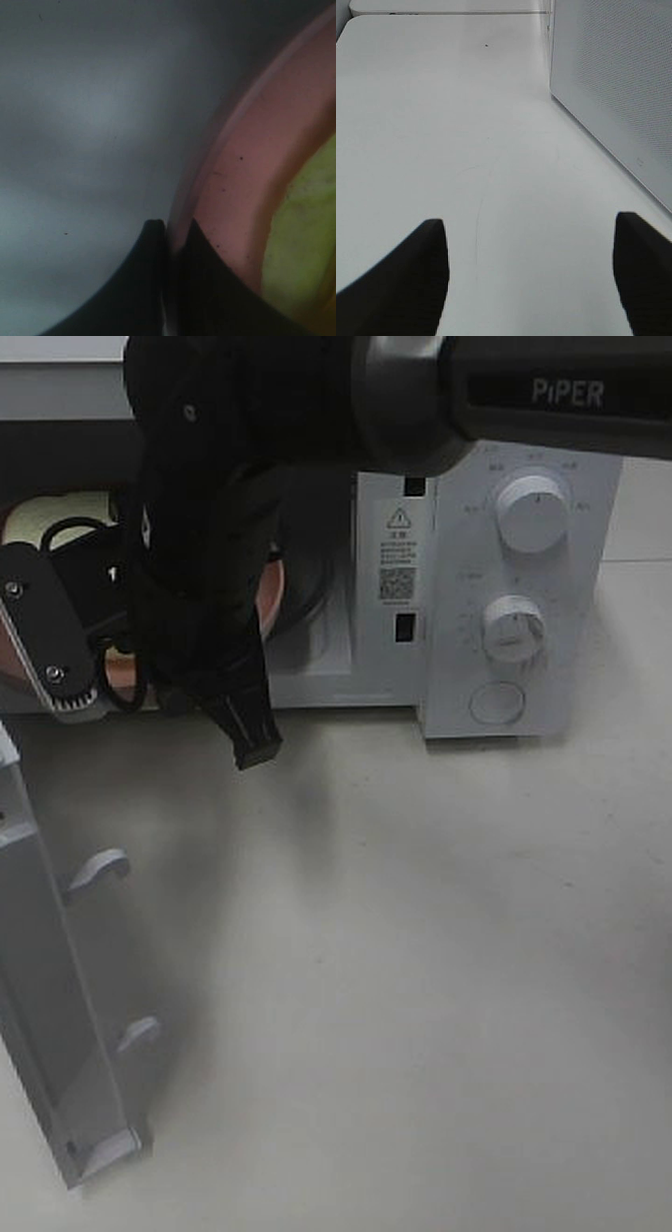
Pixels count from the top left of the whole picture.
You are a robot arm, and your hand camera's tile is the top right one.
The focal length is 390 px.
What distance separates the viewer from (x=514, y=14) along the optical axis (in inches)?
27.12

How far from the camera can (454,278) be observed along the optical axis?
0.368m

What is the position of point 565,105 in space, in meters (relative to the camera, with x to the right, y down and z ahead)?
(0.080, -0.082, 0.506)

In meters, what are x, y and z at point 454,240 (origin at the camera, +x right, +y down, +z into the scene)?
(-0.048, 0.071, 0.395)

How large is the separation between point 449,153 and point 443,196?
0.209ft

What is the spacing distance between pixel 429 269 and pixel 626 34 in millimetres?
315

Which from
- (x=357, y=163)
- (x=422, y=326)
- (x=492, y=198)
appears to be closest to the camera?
(x=422, y=326)

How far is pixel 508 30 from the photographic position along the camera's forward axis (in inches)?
25.82

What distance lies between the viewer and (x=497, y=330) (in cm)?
33.5

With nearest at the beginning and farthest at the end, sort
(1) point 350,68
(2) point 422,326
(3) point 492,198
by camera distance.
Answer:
(2) point 422,326 < (3) point 492,198 < (1) point 350,68

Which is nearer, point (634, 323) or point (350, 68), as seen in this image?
point (634, 323)

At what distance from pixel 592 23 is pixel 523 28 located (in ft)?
0.945

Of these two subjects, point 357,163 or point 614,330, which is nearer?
point 614,330

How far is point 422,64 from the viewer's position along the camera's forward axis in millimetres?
602

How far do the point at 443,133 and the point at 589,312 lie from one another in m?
0.275

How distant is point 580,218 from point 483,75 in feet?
0.908

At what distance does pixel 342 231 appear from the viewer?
0.408m

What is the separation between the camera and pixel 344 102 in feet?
1.792

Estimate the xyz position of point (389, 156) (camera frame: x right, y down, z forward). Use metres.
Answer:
(-0.135, -0.014, 0.476)

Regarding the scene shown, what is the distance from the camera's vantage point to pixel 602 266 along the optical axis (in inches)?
14.45

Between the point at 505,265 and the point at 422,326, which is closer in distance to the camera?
the point at 422,326

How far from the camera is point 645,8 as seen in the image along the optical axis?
31.8 cm

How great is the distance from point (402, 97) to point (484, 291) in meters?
0.309
